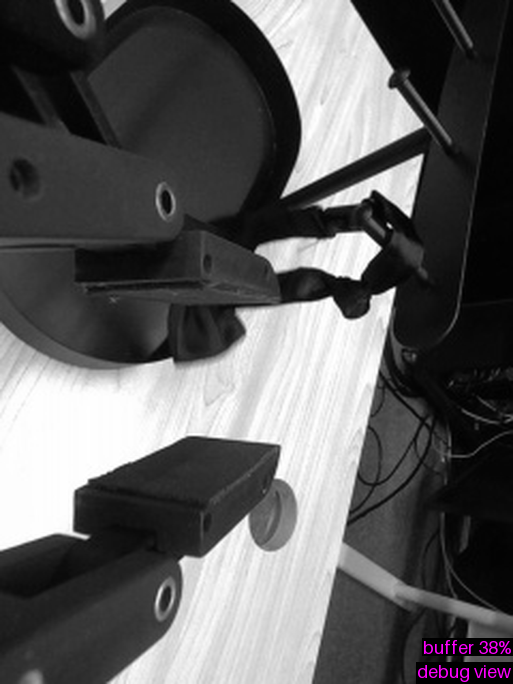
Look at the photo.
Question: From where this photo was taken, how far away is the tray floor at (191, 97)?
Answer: ~33.6 centimeters

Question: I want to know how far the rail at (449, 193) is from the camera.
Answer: ~17.9 centimeters

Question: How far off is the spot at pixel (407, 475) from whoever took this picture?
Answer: ~163.6 centimeters

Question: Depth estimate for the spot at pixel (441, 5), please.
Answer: ~20.0 centimeters

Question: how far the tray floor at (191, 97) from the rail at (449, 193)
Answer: ~23.4 centimeters

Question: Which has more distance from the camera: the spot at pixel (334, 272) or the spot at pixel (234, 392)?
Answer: the spot at pixel (334, 272)

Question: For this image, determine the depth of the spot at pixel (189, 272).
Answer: ~7.3 centimeters

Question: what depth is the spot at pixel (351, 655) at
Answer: ~131.8 centimeters

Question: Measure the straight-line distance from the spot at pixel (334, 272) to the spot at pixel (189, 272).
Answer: ~37.0 centimeters

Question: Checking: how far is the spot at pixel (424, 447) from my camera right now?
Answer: ~173.7 centimeters

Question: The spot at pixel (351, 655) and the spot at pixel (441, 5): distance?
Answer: ~153.3 centimeters

